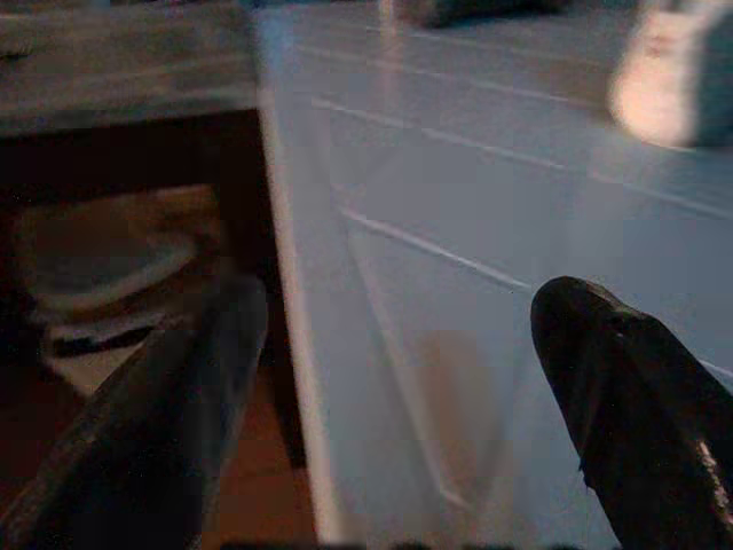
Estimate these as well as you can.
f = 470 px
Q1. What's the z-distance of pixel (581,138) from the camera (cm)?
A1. Approx. 28.1 cm

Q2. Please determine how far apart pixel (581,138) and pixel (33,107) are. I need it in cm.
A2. Approx. 39.3 cm

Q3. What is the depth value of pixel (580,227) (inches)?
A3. Approx. 8.3 in

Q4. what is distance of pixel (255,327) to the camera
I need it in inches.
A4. Approx. 3.9 in

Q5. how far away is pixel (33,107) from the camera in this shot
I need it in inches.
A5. Approx. 14.0 in

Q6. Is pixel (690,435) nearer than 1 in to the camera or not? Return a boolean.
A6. False

